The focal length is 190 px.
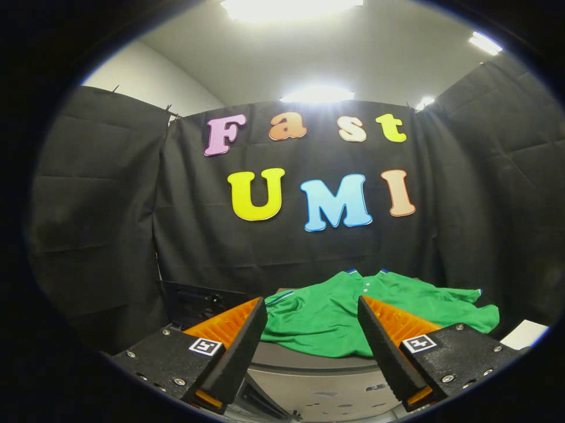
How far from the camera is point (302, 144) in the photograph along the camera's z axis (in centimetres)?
106.5

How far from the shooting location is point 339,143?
1.03 m

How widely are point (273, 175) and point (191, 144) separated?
0.62m

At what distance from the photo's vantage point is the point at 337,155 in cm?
101.9

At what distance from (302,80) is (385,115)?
1319 mm

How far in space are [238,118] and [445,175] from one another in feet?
4.45

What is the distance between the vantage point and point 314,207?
1004 millimetres

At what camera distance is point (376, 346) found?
7.7 centimetres

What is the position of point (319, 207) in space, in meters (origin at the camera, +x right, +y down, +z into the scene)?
(0.192, -0.027, 1.001)

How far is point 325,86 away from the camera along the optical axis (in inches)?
70.12

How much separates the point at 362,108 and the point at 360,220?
0.87 meters

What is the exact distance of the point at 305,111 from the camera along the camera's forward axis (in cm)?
109.4

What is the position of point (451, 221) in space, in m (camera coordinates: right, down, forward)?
(0.891, 0.050, 0.740)

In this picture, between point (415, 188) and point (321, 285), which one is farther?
point (415, 188)

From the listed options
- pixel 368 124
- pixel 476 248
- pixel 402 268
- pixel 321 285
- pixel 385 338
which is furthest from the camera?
pixel 368 124

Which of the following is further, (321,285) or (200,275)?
(200,275)

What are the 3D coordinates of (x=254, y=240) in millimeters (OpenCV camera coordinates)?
(-152, 175, 1010)

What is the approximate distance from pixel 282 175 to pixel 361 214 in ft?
1.64

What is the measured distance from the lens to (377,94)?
1.71m

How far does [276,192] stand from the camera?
1049 mm

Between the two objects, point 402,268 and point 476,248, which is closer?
point 476,248

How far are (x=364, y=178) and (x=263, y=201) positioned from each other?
573mm

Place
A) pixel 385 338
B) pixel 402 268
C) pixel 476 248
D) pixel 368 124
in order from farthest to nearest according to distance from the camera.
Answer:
pixel 368 124
pixel 402 268
pixel 476 248
pixel 385 338
